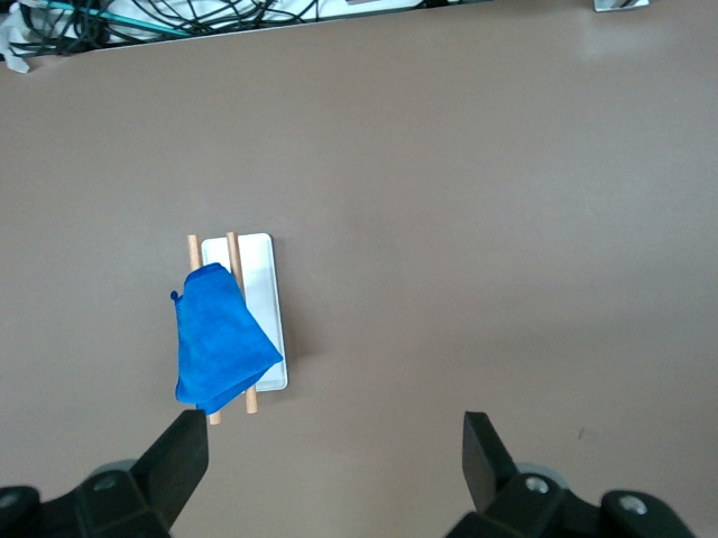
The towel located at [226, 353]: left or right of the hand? left
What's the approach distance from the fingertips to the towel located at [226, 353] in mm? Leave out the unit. 365
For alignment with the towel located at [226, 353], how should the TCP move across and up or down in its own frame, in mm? 158 left / 68 down
